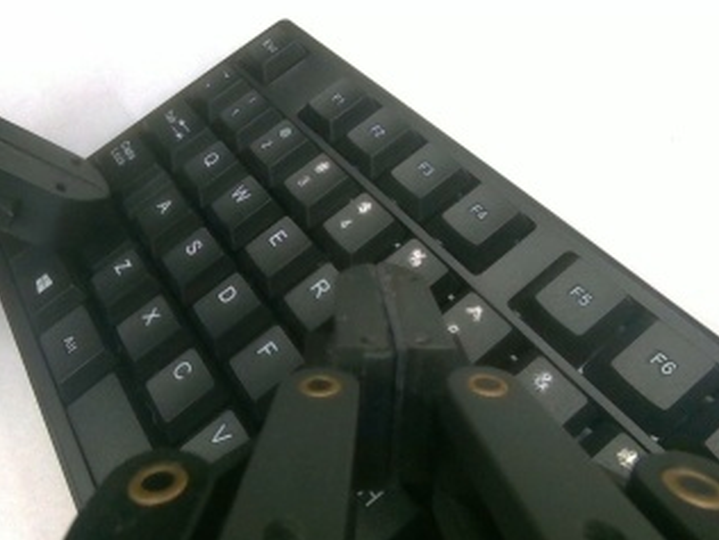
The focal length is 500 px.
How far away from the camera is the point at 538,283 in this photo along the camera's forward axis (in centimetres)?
10.9

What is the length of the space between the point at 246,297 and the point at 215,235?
0.084ft

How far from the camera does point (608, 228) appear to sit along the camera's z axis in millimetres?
137

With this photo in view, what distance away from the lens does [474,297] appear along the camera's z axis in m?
0.108

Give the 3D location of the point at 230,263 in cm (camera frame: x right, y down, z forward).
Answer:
(-3.3, -0.2, 12.5)

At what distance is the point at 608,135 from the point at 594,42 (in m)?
0.041

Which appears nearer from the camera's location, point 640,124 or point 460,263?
point 460,263

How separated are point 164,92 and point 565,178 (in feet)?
0.500

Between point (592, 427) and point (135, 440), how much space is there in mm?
96

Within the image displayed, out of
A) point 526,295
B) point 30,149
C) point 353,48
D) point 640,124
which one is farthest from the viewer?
point 353,48

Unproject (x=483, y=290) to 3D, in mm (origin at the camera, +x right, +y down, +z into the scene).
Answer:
(27, 5, 112)

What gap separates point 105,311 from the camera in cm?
12.7

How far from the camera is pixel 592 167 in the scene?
14.7 cm

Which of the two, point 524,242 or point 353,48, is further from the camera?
point 353,48

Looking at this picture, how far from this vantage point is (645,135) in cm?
14.9

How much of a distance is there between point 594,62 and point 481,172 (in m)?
0.074

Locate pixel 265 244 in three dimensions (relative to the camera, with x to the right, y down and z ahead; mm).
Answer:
(-24, -6, 125)

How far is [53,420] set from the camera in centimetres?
11.8

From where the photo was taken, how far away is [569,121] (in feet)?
0.510

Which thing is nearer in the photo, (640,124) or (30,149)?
(30,149)

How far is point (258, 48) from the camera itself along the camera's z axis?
16.2 cm

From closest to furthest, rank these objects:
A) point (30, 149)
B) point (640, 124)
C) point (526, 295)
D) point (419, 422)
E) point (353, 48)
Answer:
point (419, 422) → point (526, 295) → point (30, 149) → point (640, 124) → point (353, 48)

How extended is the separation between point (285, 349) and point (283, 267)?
2.1 cm
